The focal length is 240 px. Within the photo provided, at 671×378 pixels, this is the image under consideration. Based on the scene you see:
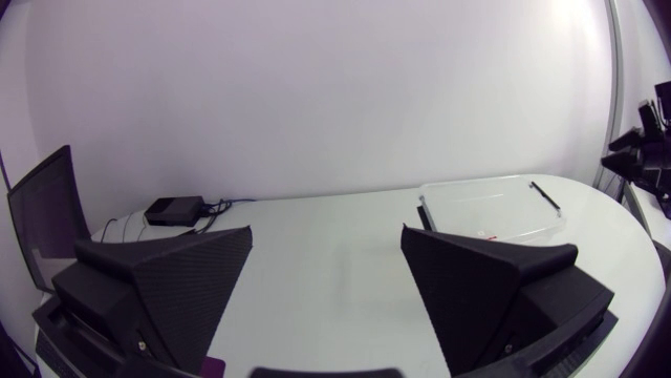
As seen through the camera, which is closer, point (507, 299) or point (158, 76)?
point (507, 299)

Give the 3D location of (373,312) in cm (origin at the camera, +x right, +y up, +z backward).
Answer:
(9.2, -26.9, -39.0)

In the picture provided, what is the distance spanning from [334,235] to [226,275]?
0.551 meters

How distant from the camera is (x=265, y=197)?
82.1cm

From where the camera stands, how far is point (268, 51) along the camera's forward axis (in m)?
0.603

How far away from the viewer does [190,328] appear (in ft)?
0.174

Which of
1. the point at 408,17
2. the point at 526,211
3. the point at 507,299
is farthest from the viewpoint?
the point at 408,17

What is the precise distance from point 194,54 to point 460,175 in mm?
984

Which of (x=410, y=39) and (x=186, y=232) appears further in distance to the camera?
(x=186, y=232)

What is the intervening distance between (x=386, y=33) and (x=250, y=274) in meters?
0.721

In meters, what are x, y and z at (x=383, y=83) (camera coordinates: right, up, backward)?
(0.164, 0.250, -0.632)

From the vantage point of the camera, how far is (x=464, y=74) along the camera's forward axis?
595 millimetres

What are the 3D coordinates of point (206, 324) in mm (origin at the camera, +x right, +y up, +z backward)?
(-41, -52, -61)

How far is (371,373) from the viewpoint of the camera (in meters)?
0.276

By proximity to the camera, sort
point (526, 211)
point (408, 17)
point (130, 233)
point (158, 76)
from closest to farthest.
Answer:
point (526, 211) < point (408, 17) < point (158, 76) < point (130, 233)

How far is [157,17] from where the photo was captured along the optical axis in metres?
0.528

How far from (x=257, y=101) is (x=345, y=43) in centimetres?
30.6

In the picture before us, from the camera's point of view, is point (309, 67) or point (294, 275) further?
point (309, 67)

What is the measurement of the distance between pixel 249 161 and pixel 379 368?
684 mm

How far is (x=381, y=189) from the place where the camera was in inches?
30.89

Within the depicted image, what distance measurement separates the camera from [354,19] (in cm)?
55.2

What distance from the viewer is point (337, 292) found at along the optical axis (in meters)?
0.446

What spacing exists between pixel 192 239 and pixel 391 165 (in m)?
0.727
